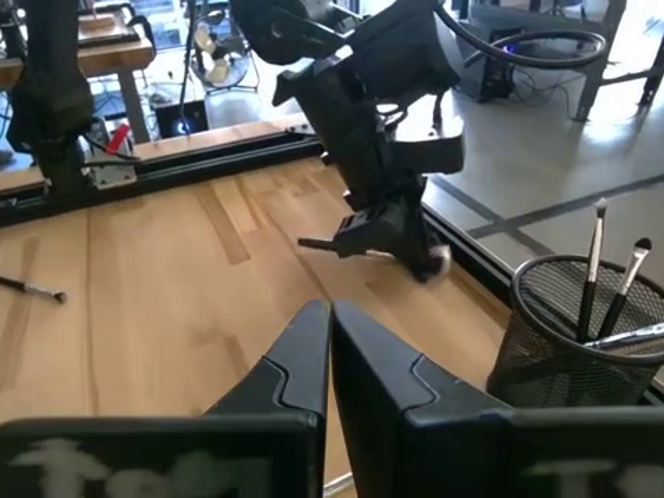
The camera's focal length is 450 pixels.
the spot at (144,376) distance from viewpoint: 13.6 in
distance camera to the fluffy brush @ (439,260): 17.5 in
dist the fluffy brush @ (439,260) to the spot at (144,376): 11.2 in
the spot at (212,371) depth: 13.8 in
